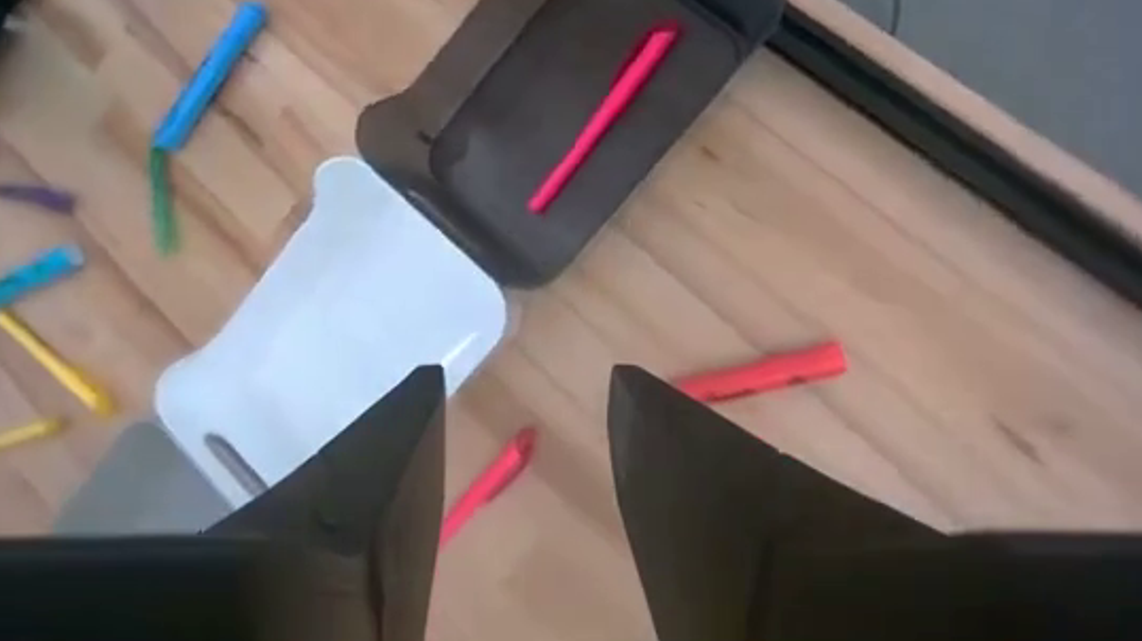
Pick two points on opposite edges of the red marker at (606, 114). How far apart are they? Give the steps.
Real size ≈ 13.2 cm
Edge pixels: (535, 214), (670, 26)
Apparent size = √((670 - 535)² + (214 - 26)²) = 231 px
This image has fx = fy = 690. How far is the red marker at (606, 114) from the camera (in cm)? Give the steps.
Distance = focal length × real size / apparent size = 690 × 13.2 / 231 = 39.4 cm
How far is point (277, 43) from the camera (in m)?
0.480
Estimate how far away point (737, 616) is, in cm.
6.9
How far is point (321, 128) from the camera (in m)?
0.469
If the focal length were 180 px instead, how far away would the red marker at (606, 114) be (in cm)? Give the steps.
Distance = focal length × real size / apparent size = 180 × 13.2 / 231 = 10.3 cm
